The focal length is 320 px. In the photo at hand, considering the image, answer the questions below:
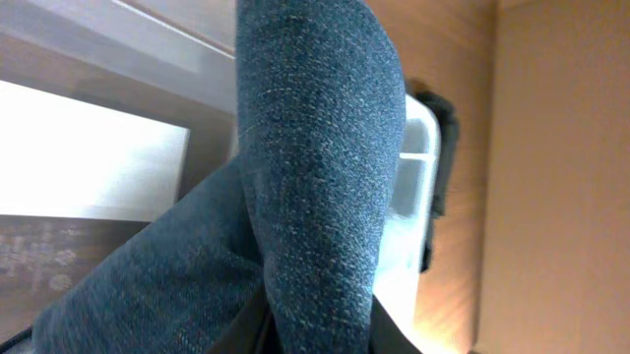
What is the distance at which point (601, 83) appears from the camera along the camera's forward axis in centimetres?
58.0

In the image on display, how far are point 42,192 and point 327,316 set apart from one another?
21.0 centimetres

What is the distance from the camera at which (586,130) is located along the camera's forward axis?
59.9cm

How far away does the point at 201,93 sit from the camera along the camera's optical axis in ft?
0.836

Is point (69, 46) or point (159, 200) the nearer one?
point (69, 46)

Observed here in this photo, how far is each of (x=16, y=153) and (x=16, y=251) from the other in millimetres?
56

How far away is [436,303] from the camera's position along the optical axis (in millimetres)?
587

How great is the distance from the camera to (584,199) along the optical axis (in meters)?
0.607

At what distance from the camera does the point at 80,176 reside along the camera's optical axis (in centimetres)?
20.2

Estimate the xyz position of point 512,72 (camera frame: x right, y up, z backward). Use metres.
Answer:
(0.426, 0.231, -0.692)

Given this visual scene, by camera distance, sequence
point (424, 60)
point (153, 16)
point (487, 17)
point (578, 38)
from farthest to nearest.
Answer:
point (487, 17) → point (578, 38) → point (424, 60) → point (153, 16)

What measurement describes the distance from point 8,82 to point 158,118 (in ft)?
0.264

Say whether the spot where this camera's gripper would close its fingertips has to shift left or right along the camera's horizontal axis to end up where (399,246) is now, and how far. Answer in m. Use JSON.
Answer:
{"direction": "right", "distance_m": 0.095}

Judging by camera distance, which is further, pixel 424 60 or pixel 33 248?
pixel 424 60

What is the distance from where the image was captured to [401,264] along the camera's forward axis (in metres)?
0.370

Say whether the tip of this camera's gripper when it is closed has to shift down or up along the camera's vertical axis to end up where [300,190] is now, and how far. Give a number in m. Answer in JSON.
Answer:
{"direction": "up", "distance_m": 0.031}

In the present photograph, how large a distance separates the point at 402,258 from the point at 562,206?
1.552 feet

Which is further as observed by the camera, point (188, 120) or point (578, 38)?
point (578, 38)

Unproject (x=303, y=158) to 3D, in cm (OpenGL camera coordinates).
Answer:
(-0.3, 0.4, -7.1)

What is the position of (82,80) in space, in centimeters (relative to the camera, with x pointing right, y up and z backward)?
(-14.9, 6.2, -20.0)

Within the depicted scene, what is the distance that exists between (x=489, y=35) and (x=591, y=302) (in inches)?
22.57

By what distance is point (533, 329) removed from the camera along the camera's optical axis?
681mm

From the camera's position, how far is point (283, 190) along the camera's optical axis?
2.79 inches

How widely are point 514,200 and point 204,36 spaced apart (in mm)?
709

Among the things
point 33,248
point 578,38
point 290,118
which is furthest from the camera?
point 578,38

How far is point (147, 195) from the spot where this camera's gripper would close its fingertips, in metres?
0.185

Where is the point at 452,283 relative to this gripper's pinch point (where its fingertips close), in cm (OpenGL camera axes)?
(26.9, -17.7, -53.7)
